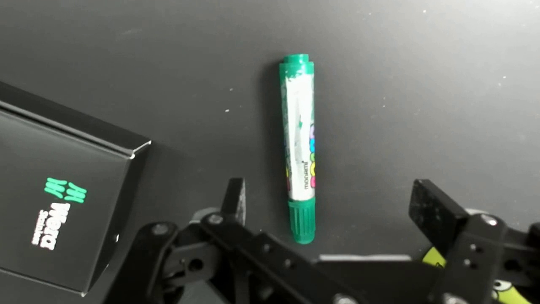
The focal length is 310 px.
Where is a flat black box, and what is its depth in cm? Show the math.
Position in the image: (63, 236)
Edges: (24, 278), (76, 111)
Size in pixels = √((76 − 24)² + (278 − 111)²) = 175 px
Physical size ≈ 10.0 cm
Distance from the camera = focal length × physical size ÷ size in pixels = 310 × 10.0 ÷ 175 = 17.7 cm
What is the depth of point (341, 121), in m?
0.198
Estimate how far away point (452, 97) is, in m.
0.198
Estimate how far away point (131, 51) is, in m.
0.180
